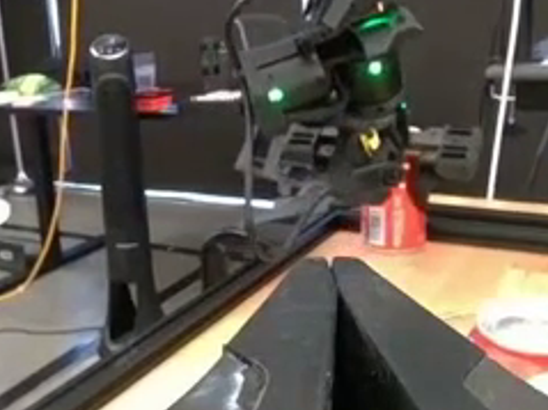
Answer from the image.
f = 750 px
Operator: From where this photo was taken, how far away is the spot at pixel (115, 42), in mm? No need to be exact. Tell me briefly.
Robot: 2439 mm or so.
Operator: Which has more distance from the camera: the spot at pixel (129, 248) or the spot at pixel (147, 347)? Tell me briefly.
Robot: The spot at pixel (129, 248) is further.
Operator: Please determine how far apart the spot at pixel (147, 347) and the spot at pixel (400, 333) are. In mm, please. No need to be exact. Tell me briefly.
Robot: ~503 mm
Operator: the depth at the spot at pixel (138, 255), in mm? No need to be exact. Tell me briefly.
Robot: Close to 2634 mm.
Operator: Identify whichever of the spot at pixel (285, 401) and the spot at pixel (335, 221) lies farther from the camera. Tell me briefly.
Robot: The spot at pixel (335, 221) is further away.
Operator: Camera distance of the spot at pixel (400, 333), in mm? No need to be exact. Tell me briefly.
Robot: The spot at pixel (400, 333) sits about 79 mm away.
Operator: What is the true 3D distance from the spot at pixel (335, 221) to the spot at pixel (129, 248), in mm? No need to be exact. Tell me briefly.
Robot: Somewhere around 1872 mm.
